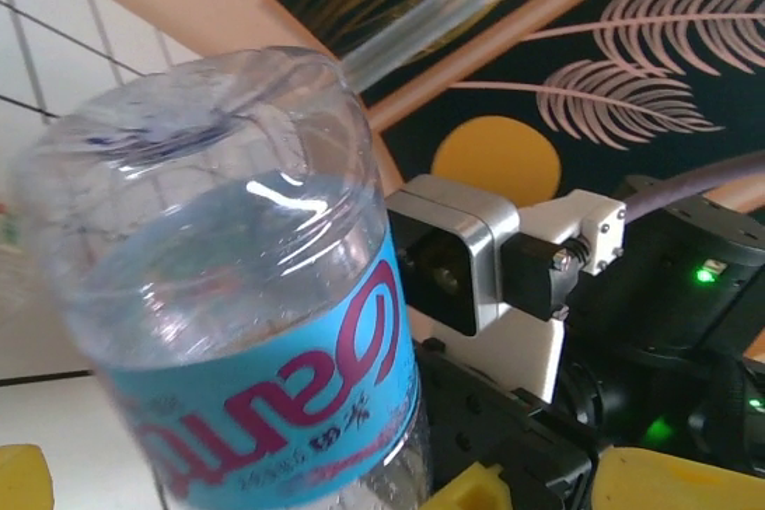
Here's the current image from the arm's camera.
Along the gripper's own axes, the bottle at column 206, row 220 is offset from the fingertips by twenty-one millimetres to the left, thirty-seven millimetres up and twenty-four millimetres forward.
